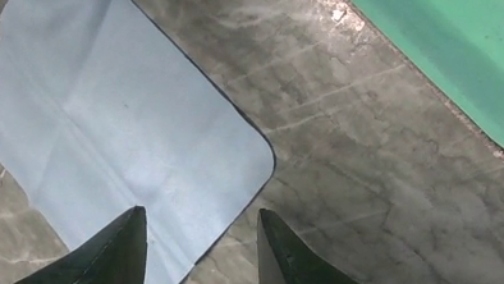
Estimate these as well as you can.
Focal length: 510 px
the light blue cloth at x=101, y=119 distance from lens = 21 cm.
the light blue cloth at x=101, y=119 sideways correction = Left: 4 cm.
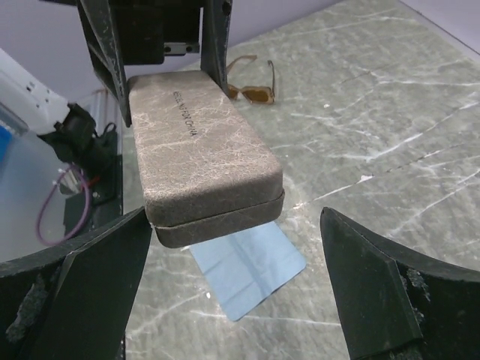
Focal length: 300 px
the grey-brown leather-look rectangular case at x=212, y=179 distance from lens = 13 cm.
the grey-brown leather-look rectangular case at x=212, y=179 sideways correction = Left: 1 cm.
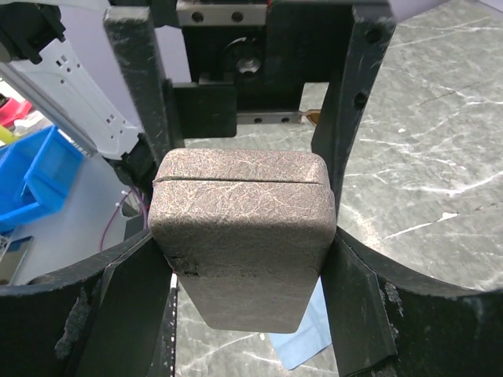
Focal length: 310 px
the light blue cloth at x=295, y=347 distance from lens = 39 cm.
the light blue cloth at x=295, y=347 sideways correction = Right: 5 cm.
